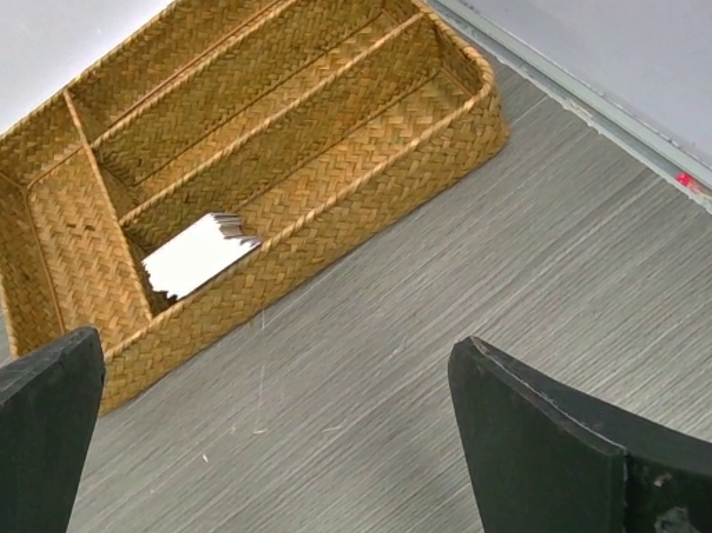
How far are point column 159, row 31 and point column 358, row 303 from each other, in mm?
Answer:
Approximately 283 millimeters.
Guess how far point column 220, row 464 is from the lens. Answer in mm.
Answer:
Depth: 369 millimeters.
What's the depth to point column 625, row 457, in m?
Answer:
Depth: 0.079 meters.
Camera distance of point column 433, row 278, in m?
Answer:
About 0.384 meters from the camera.
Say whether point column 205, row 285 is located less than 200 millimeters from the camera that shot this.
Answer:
no
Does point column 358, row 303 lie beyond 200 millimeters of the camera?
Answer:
yes
